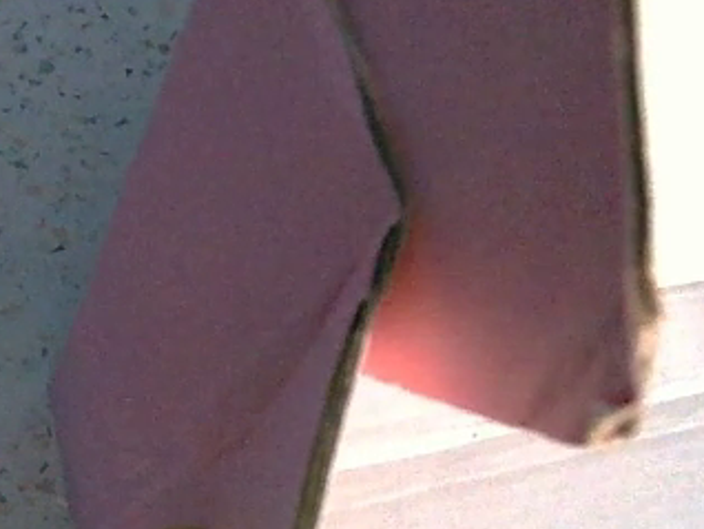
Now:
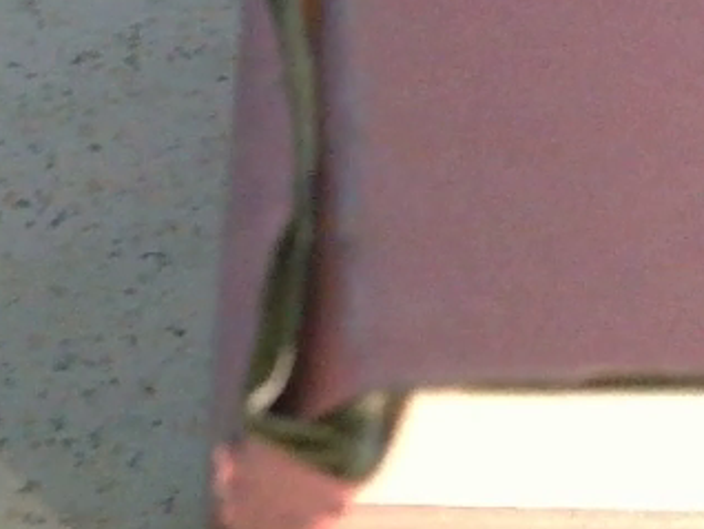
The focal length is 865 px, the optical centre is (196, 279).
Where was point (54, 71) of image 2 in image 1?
out of view
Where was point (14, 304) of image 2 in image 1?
out of view
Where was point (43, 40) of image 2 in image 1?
out of view
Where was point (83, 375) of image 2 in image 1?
out of view
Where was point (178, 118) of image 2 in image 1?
out of view
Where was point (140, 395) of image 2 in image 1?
out of view
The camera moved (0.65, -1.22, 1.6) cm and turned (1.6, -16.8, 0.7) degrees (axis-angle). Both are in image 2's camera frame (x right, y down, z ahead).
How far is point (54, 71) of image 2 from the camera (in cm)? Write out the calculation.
Match in image 1: out of view, so can't triangulate
Depth ≈ 18.7 cm
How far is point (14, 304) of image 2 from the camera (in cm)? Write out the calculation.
Match in image 1: out of view, so can't triangulate
Depth ≈ 16.6 cm
